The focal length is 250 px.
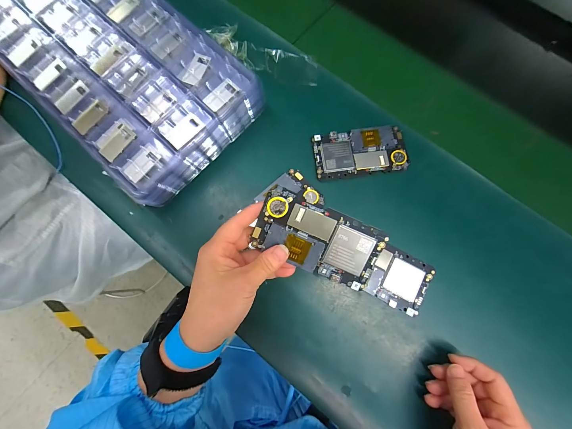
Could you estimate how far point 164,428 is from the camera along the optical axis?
21.4 cm

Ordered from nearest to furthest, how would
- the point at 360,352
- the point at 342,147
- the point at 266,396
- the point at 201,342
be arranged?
the point at 201,342, the point at 360,352, the point at 342,147, the point at 266,396

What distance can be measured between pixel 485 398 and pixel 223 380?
1.141ft

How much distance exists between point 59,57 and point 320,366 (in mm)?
511

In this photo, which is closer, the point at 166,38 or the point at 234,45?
the point at 166,38

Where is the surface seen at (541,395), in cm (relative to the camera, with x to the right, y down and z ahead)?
(34.0, 24.1, 32.8)

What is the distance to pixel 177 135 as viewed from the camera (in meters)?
0.30

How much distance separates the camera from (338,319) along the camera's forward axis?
0.30 metres

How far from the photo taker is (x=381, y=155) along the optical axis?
13.24 inches

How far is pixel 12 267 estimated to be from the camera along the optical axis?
0.40 metres

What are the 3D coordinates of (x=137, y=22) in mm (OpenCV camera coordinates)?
(-196, -254, 325)

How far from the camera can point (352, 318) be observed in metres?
0.30

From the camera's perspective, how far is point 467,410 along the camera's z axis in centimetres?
23.3

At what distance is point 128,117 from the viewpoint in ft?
0.99

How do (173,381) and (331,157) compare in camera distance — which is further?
(331,157)

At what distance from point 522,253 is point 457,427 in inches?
9.19

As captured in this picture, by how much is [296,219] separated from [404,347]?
8.29 inches

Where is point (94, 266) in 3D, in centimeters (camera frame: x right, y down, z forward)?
(-37.0, 10.1, 47.5)

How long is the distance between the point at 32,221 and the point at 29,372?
3.232 feet

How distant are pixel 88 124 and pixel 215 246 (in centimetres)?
24.2

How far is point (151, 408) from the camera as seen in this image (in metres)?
0.21

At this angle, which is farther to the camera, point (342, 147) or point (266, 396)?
point (266, 396)

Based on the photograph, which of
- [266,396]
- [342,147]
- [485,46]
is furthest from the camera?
[485,46]
